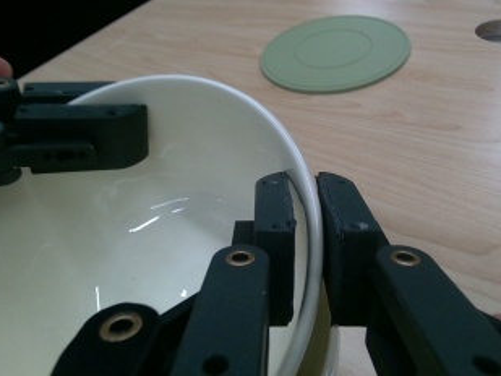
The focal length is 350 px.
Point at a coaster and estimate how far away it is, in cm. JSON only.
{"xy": [338, 52], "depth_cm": 37.5}
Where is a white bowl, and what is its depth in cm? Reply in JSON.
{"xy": [67, 243], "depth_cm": 15.5}
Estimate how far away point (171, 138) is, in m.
0.15
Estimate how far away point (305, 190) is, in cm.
9.0
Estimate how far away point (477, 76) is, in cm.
31.2
